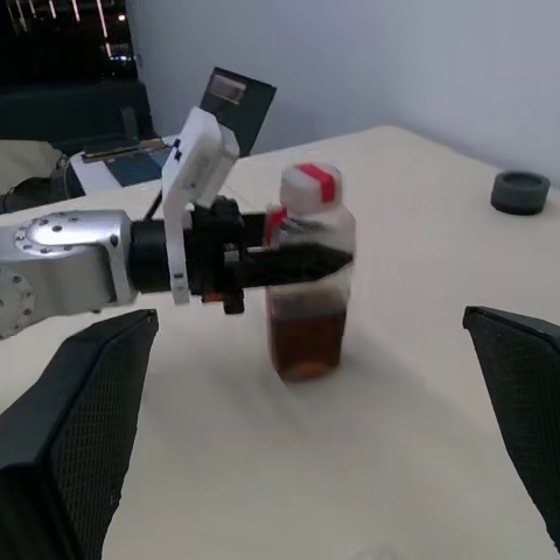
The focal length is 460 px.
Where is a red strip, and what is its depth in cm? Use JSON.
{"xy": [314, 172], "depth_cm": 28.4}
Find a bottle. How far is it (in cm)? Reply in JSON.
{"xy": [307, 314], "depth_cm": 31.9}
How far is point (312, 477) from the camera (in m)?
0.295
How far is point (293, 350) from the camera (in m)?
0.342
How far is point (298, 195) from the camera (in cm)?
28.0
